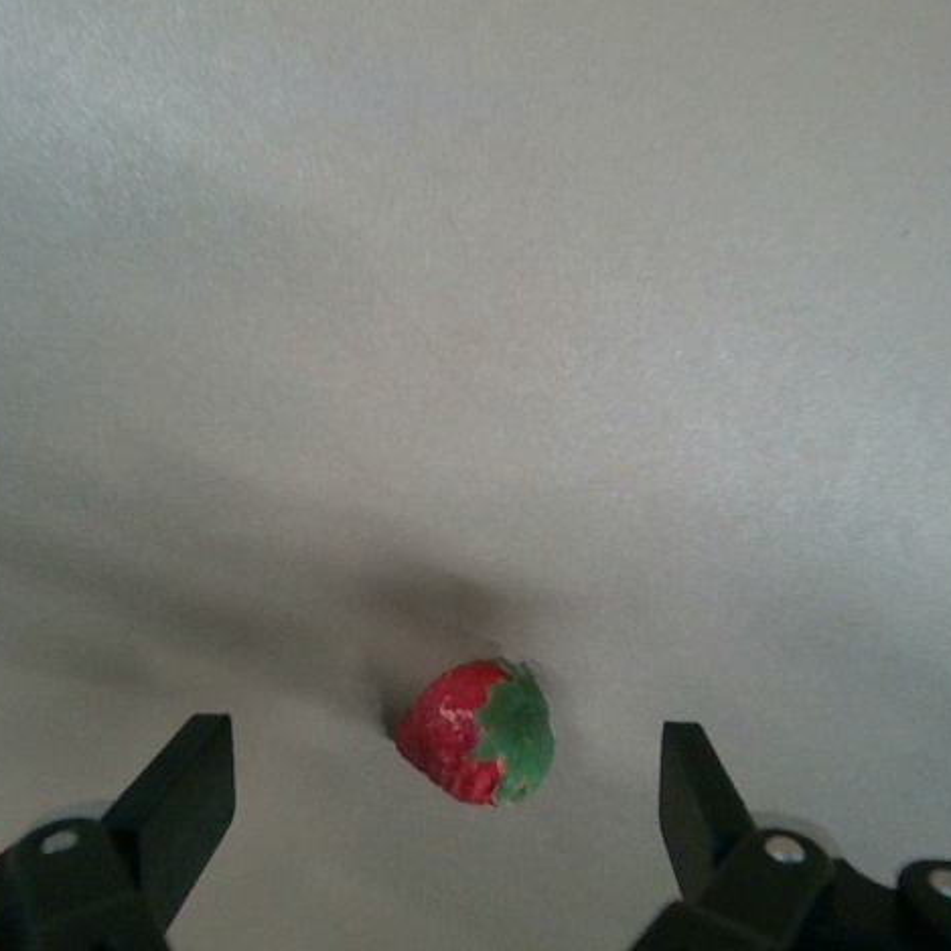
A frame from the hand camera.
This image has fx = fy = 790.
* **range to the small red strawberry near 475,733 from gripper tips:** 0.01 m
